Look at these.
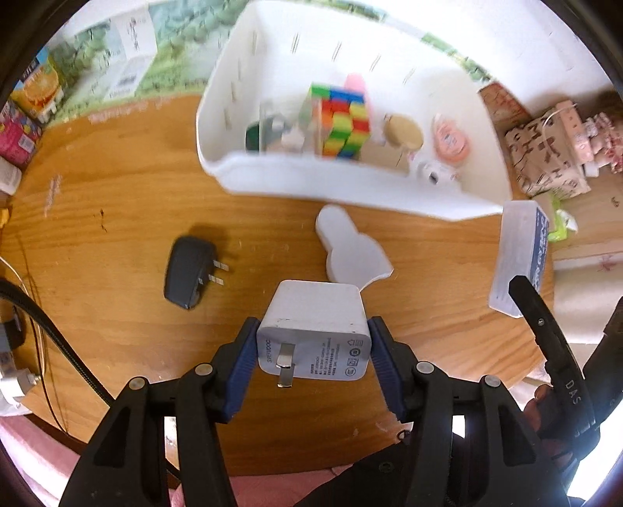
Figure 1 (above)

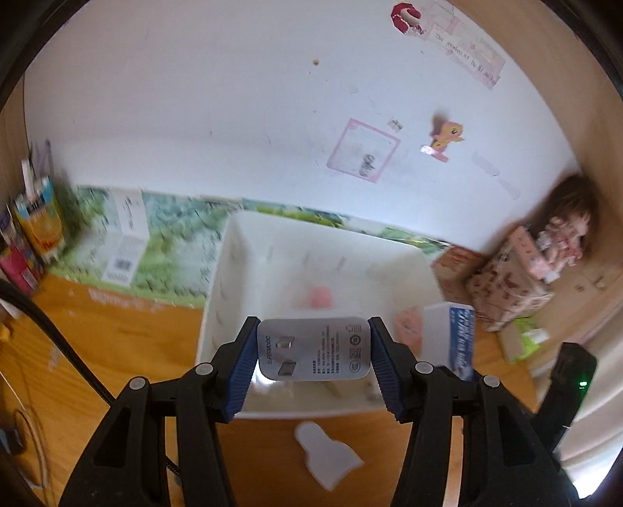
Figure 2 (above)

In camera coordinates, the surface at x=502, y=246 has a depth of 40.8 cm.
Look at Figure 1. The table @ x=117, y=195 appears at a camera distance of 17.9 cm.
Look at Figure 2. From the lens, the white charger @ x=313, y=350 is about 9.7 cm away.
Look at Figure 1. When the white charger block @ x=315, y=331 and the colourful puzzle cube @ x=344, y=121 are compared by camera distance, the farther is the colourful puzzle cube.
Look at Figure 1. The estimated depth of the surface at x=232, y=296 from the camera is 20.4 cm.
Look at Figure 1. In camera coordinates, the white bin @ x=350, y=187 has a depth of 18.7 cm.
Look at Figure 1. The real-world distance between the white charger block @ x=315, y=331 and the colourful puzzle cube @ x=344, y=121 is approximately 17.7 cm.
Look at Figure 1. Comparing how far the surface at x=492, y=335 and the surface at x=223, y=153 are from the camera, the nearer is the surface at x=223, y=153.
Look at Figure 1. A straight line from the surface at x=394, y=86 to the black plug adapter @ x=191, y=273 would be 36.5 cm long.
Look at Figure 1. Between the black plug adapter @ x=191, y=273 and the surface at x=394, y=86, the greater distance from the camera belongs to the surface at x=394, y=86.
